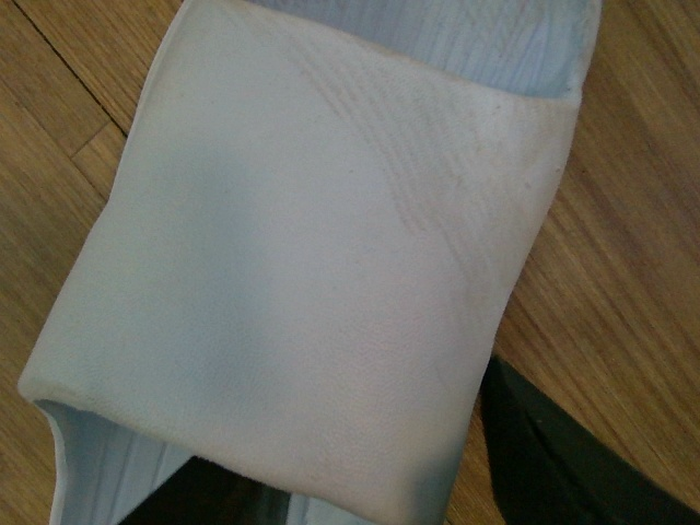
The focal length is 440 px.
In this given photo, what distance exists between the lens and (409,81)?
3.00 inches

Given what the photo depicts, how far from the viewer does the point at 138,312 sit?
0.069 m

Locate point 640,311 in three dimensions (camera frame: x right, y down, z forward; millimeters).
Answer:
(81, 12, 120)

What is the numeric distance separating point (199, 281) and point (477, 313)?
0.161ft

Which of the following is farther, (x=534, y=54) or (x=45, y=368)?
(x=534, y=54)

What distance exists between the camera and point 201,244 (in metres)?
0.072

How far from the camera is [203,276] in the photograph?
70mm

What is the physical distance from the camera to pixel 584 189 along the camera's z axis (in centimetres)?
11.7

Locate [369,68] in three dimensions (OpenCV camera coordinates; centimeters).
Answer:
(0.3, -3.5, 7.6)

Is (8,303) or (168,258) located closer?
(168,258)

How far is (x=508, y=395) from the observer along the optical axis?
0.082 m

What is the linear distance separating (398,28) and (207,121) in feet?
0.160

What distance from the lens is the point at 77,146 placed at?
0.119m

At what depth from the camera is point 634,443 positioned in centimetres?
12.5

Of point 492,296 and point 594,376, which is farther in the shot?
point 594,376

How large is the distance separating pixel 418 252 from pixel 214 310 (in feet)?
0.114

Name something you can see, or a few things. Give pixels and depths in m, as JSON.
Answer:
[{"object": "slide", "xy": [317, 253], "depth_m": 0.071}]

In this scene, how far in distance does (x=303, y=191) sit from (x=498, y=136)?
0.037 meters
